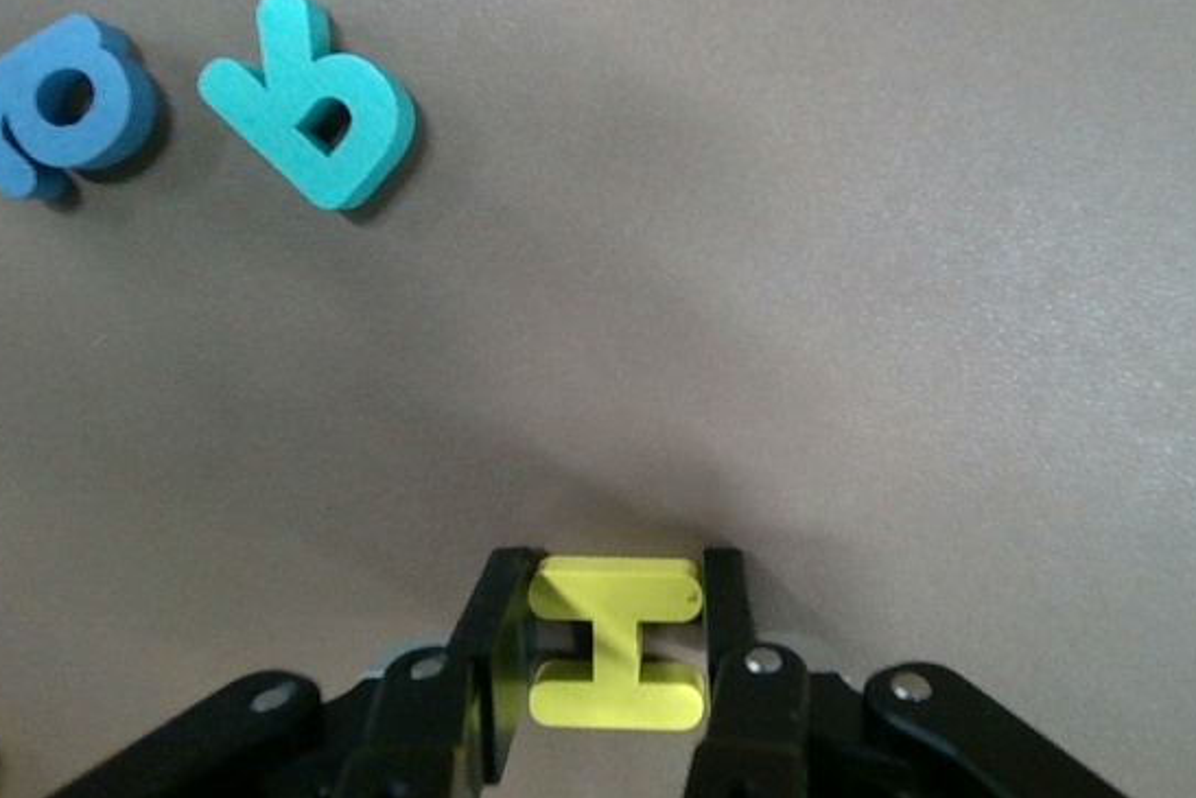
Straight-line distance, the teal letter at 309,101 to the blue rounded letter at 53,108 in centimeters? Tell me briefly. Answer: Best guess: 5.1 centimetres.
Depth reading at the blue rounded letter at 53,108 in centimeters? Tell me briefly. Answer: It's 15.3 centimetres away.
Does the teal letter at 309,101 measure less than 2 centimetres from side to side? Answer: No.
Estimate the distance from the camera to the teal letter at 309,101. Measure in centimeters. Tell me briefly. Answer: Somewhere near 14.6 centimetres.
